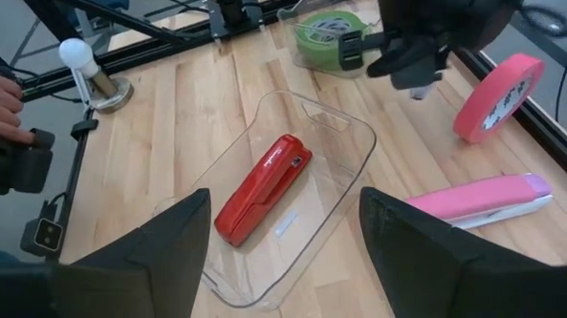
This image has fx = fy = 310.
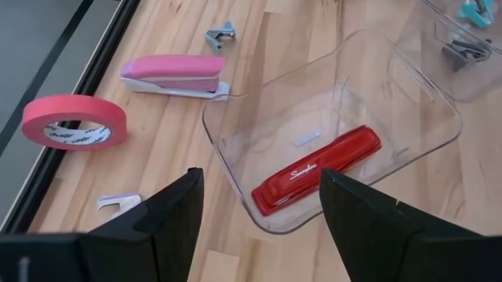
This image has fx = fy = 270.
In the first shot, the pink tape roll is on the right.
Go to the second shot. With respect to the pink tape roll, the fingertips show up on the right side of the frame.
